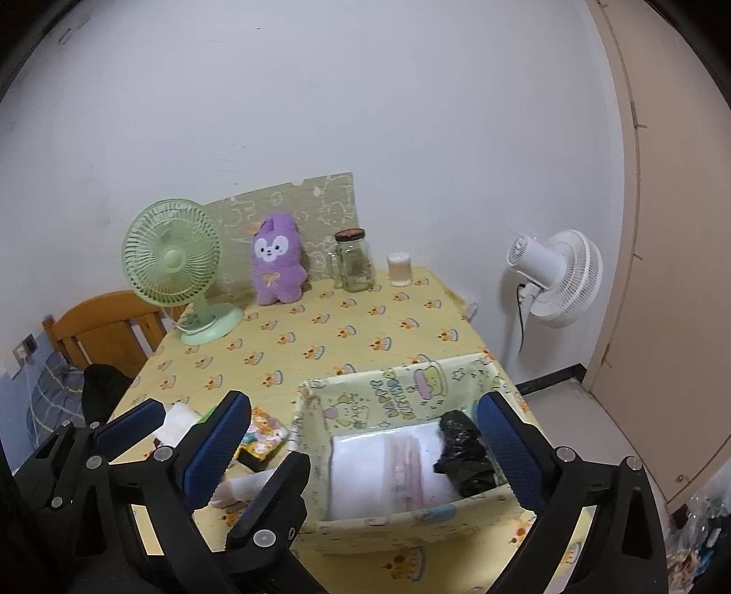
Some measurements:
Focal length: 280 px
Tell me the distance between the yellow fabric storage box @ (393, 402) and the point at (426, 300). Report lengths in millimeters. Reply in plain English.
344 millimetres
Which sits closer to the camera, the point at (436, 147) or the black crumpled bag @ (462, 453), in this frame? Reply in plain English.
The nearer one is the black crumpled bag @ (462, 453).
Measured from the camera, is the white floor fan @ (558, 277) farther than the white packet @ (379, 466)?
yes
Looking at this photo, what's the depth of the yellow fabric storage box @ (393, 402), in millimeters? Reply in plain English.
Roughly 284 millimetres.
